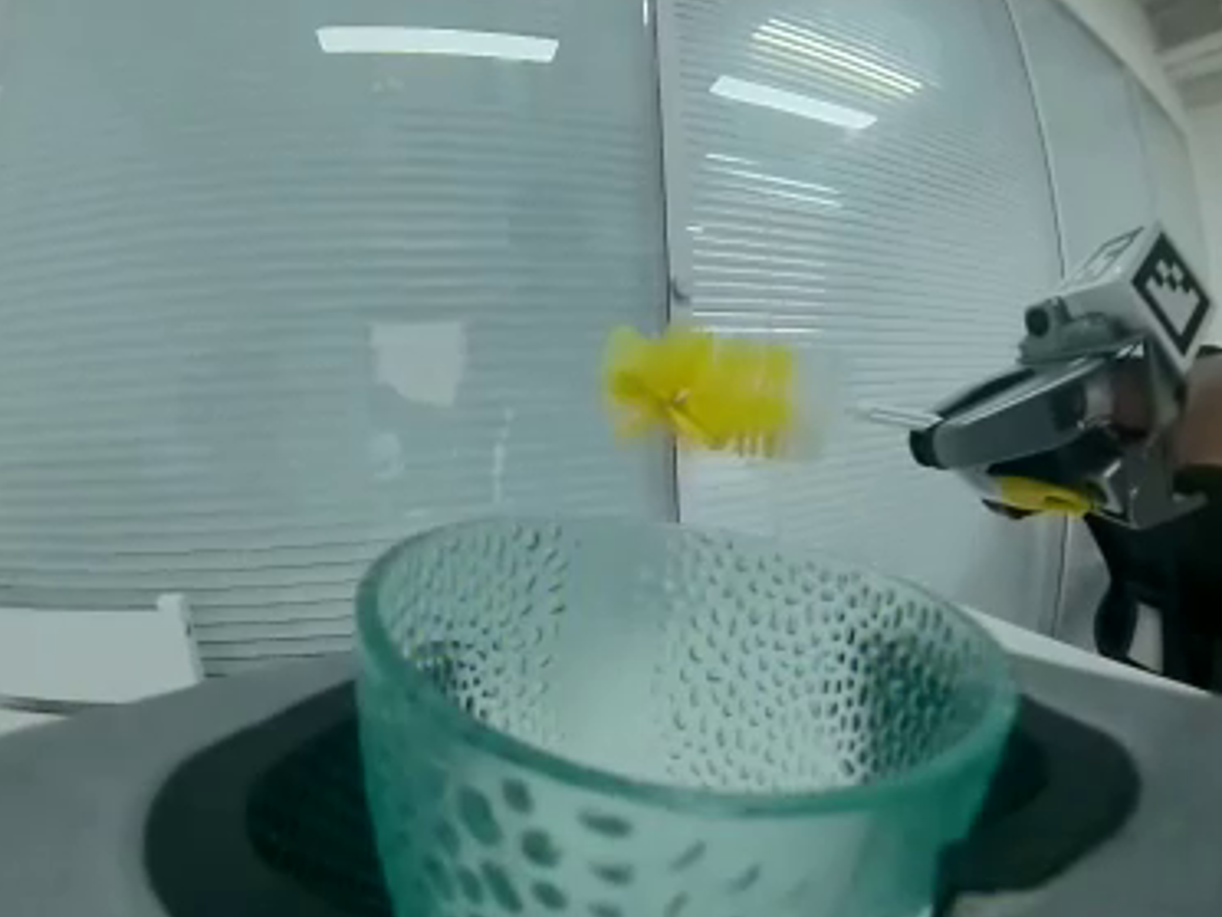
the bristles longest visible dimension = 90 mm
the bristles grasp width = 57 mm
